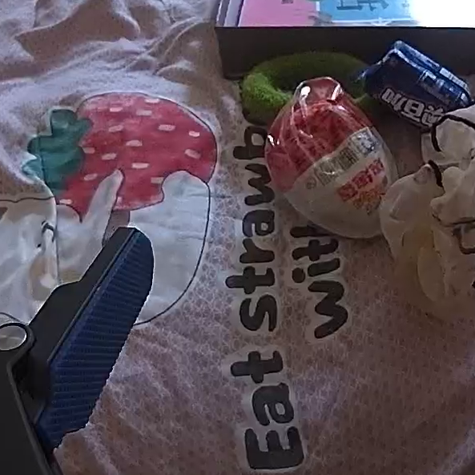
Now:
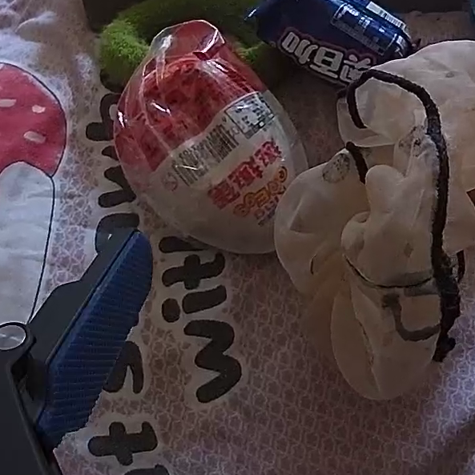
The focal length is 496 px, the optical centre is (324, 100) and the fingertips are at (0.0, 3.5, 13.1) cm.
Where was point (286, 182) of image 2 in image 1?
[387, 186]
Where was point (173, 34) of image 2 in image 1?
[309, 86]
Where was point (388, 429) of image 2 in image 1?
[446, 358]
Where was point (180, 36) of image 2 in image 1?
[314, 88]
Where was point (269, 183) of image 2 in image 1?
[376, 186]
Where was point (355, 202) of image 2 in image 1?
[434, 192]
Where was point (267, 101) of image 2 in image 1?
[374, 134]
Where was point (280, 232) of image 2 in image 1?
[384, 217]
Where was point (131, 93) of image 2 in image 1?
[284, 124]
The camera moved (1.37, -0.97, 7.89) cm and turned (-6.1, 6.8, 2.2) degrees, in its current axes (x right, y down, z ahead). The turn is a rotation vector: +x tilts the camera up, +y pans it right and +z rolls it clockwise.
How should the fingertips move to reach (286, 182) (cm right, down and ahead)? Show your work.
Match in image 1: (387, 186)
Lens distortion: small
Corrected for the turn = (387, 186) rotated by (6.1, -6.8, -2.2) degrees = (330, 131)
Shift in y = 131 - 182 = -51 px
Pixels from centre = 131 - 100 = 31 px
Depth = (focal length * move down - pixels from centre * move ahead) / shift = (496 * (-0.97) - 31 * 7.89) / (-51) = (-481.12 - 244.59) / (-51) = -725.71 / (-51) = 14.2 cm
Right of the camera = (x - centre x) * depth / focal length = (286 - 324) * 14.2 / 496 = -1.1 cm
Down from the camera = (y - centre y) * depth / focal length = (182 - 100) * 14.2 / 496 = 2.3 cm
From the fingertips = (right, down, depth) - fingertips = (-1.1, 2.3, 14.2) - (0.0, 3.5, 13.1) = (-1.1, -1.2, 1.1) cm
Is that point where the fingertips would close? maybe
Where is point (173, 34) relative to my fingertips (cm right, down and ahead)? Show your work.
Match in image 1: (309, 86)
Lens distortion: small
Corrected for the turn = (309, 86) rotated by (6.1, -6.8, -2.2) degrees = (248, 34)
Shift in x = 248 - 173 = 75 px
Pixels from centre = 248 - 324 = -76 px
Depth = (focal length * move right - pixels from centre * move ahead) / shift = (496 * 1.37 - (-76) * 7.89) / 75 = (679.52 - (-599.64)) / 75 = 1279.16 / 75 = 17.1 cm
Right of the camera ~ -5.4 cm
Down from the camera ~ -2.4 cm
From the fingertips = (right, down, depth) - fingertips = (-5.4, -2.4, 17.1) - (0.0, 3.5, 13.1) = (-5.4, -5.9, 4.0) cm
Is that point where the fingertips would close? no
